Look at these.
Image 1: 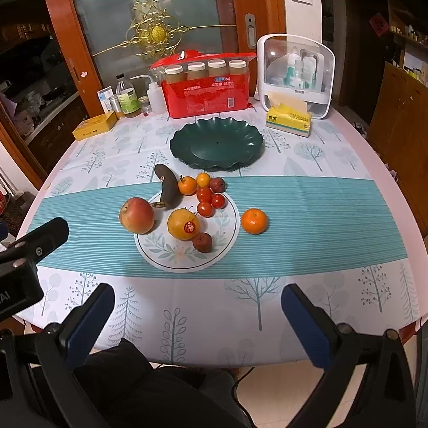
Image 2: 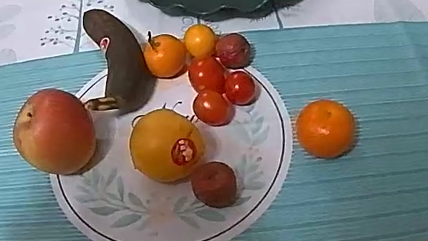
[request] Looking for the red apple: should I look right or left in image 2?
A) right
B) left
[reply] B)
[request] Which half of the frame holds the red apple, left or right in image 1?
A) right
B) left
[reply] B)
